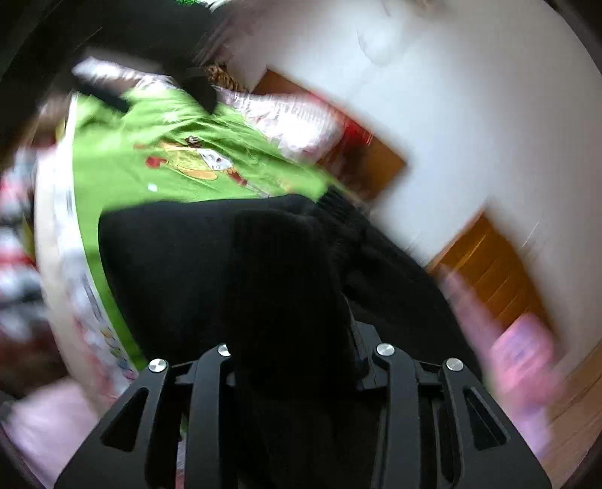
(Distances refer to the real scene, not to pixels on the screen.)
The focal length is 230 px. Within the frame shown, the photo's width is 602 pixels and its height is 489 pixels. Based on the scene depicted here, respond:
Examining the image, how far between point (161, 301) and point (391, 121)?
1777 mm

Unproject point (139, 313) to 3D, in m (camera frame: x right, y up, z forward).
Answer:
(-0.084, -0.033, 0.098)

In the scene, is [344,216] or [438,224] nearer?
[344,216]

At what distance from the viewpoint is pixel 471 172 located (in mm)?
1223

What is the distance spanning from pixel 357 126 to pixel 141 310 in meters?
1.65

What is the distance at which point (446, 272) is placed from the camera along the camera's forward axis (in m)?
1.32

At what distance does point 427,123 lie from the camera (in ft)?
4.21

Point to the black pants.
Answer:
(285, 282)

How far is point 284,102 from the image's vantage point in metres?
1.30

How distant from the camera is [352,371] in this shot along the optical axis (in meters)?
0.07

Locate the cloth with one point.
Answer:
(169, 256)

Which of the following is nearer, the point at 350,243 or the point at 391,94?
the point at 350,243

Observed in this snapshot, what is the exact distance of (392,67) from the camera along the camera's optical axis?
4.119 ft

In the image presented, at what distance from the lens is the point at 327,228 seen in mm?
198

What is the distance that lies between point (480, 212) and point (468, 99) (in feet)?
2.80

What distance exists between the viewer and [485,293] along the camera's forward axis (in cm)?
119.3

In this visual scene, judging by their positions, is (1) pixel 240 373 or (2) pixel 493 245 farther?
(2) pixel 493 245

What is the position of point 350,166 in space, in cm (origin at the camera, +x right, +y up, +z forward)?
(37.2, 61.4, 158.9)

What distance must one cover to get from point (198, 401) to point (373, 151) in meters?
1.71
